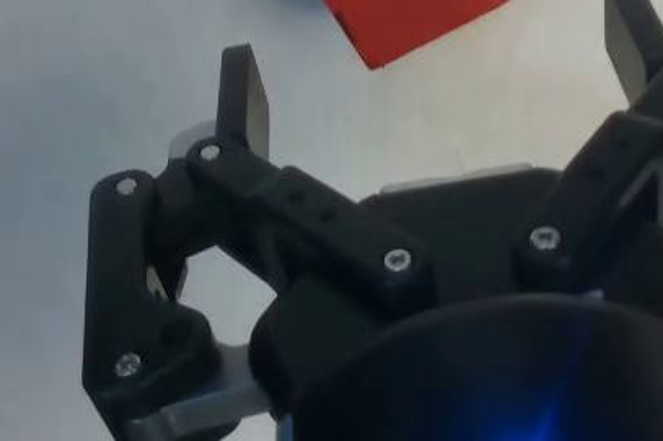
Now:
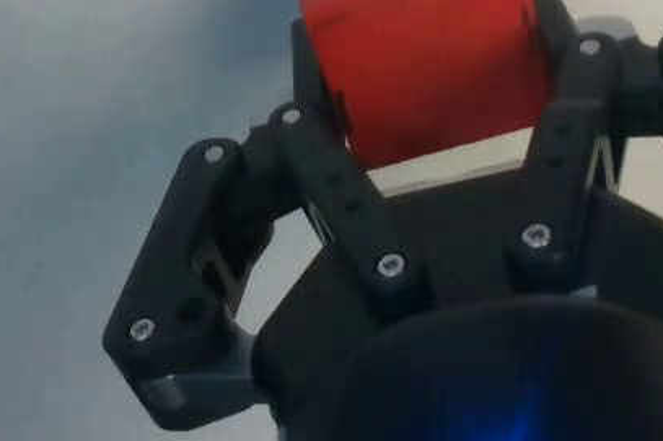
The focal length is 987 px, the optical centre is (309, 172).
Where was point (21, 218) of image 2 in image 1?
[95, 55]
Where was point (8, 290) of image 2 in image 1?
[83, 122]
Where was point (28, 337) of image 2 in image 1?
[99, 167]
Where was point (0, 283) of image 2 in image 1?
[75, 116]
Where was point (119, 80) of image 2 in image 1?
out of view
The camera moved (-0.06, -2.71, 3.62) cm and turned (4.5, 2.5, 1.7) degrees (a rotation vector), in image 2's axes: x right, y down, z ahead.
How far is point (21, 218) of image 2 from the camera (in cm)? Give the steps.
Match in image 1: (95, 55)
Lens distortion: small
Without the rotation = (95, 55) rotated by (-4.5, -2.5, -1.7) degrees = (49, 139)
Shift in y = 139 - 218 = -79 px
Pixels from centre = 139 - 172 = -33 px
Depth = (focal length * move down - pixels from centre * move ahead) / shift = (987 * (-2.71) - (-33) * 3.62) / (-79) = (-2674.77 - (-119.46)) / (-79) = -2555.31 / (-79) = 32.3 cm
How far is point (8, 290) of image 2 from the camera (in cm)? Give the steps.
Match in image 1: (83, 122)
Lens distortion: small
Without the rotation = (83, 122) rotated by (-4.5, -2.5, -1.7) degrees = (37, 207)
Shift in y = 207 - 290 = -83 px
Pixels from centre = 207 - 172 = 35 px
Depth = (focal length * move down - pixels from centre * move ahead) / shift = (987 * (-2.71) - 35 * 3.62) / (-83) = (-2674.77 - 126.7) / (-83) = -2801.47 / (-83) = 33.8 cm
